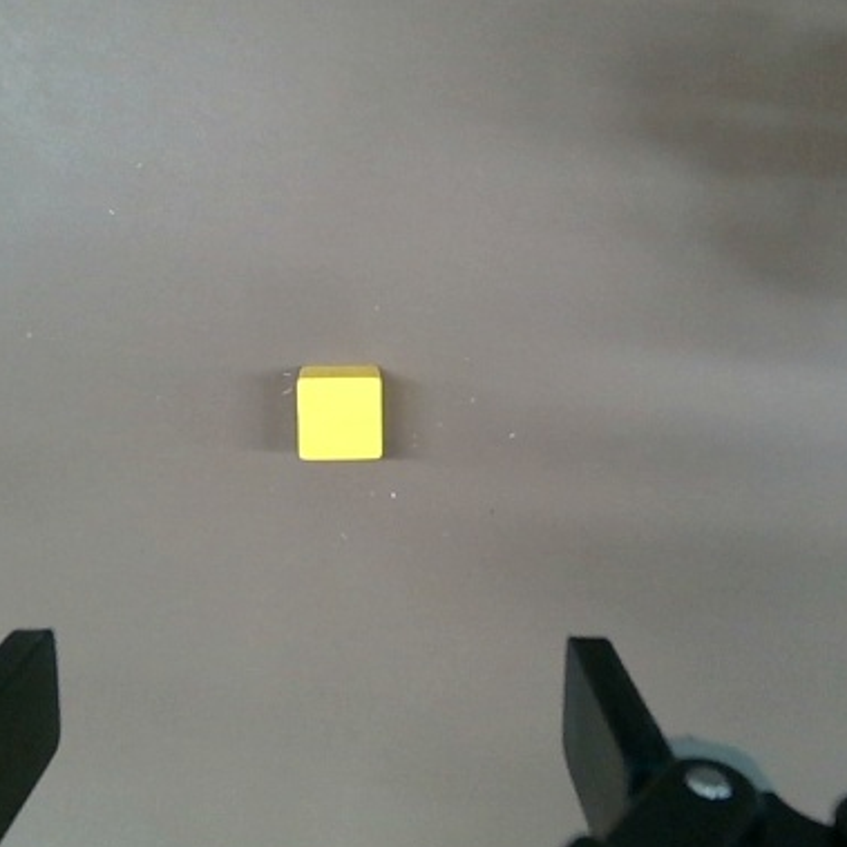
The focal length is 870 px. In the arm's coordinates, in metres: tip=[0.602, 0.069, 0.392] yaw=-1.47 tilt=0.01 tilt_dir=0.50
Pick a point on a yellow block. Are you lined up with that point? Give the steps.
Yellow block: at (338, 396)
Where the gripper would land: (356, 384)
Gap right in the image ≈ -0.011 m
Gap up in the image ≈ -0.007 m
Image right, in the arm's axes = (cos(yaw), sin(yaw)) = (cos(-1.47), sin(-1.47)) = (0.101, -0.995)
Image up, in the arm's axes = (-sin(yaw), cos(yaw)) = (0.995, 0.101)
Move = gap right × image right + gap up × image up = -0.011 × (0.101, -0.995) + (-0.007) × (0.995, 0.101) = (-0.008, 0.010) m
Target = tip + move = (0.602, 0.069) + (-0.008, 0.010) = (0.594, 0.079) m
Length of the move = √((-0.008)² + 0.010²) = 0.013 m
Lined up (within 0.02 m)? 0.013 < 0.02, so yes
